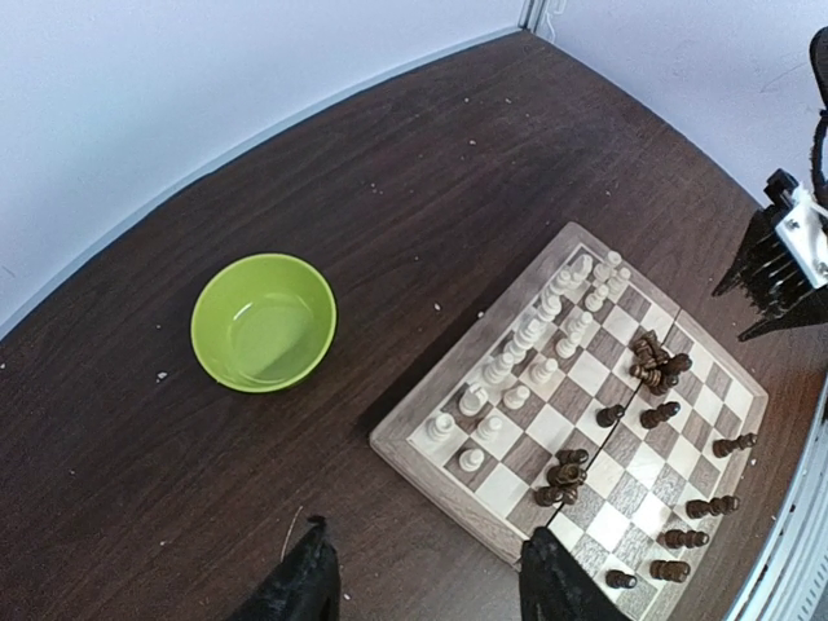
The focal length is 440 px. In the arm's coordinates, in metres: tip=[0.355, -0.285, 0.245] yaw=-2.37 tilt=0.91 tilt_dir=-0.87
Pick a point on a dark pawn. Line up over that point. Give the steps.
Dark pawn: pixel (616, 578)
Going straight down, the gripper lands at: (398, 536)
Error right in the image ~ 0.160 m
Error up in the image ~ -0.042 m
Image right, in the arm's axes = (cos(yaw), sin(yaw)) = (cos(-2.37), sin(-2.37)) = (-0.717, -0.697)
Image up, in the arm's axes = (-sin(yaw), cos(yaw)) = (0.697, -0.717)
Move = error right * image right + error up * image up = 0.160 * (-0.717, -0.697) + (-0.042) * (0.697, -0.717) = (-0.144, -0.081) m
Goal = tip + move = (0.355, -0.285) + (-0.144, -0.081) = (0.211, -0.366) m
Length of the move = sqrt((-0.144)**2 + (-0.081)**2) = 0.165 m
Lined up to begin with (within 0.02 m)? 0.165 >= 0.02, so no
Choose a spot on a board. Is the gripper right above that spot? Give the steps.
Board: pixel (642, 471)
Going straight down, the gripper lands at: (398, 536)
Error right in the image ~ 0.195 m
Error up in the image ~ 0.042 m
Image right, in the arm's axes = (cos(yaw), sin(yaw)) = (cos(-2.37), sin(-2.37)) = (-0.717, -0.697)
Image up, in the arm's axes = (-sin(yaw), cos(yaw)) = (0.697, -0.717)
Move = error right * image right + error up * image up = 0.195 * (-0.717, -0.697) + 0.042 * (0.697, -0.717) = (-0.111, -0.166) m
Goal = tip + move = (0.355, -0.285) + (-0.111, -0.166) = (0.244, -0.451) m
Length of the move = sqrt((-0.111)**2 + (-0.166)**2) = 0.200 m
Lined up (within 0.02 m)? 0.200 >= 0.02, so no
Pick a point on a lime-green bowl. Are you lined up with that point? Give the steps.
Lime-green bowl: pixel (263, 326)
Going straight down, the gripper lands at: (398, 536)
Error right in the image ~ -0.119 m
Error up in the image ~ 0.159 m
Image right, in the arm's axes = (cos(yaw), sin(yaw)) = (cos(-2.37), sin(-2.37)) = (-0.717, -0.697)
Image up, in the arm's axes = (-sin(yaw), cos(yaw)) = (0.697, -0.717)
Move = error right * image right + error up * image up = -0.119 * (-0.717, -0.697) + 0.159 * (0.697, -0.717) = (0.196, -0.031) m
Goal = tip + move = (0.355, -0.285) + (0.196, -0.031) = (0.551, -0.316) m
Length of the move = sqrt(0.196**2 + (-0.031)**2) = 0.198 m
Lined up (within 0.02 m)? 0.198 >= 0.02, so no
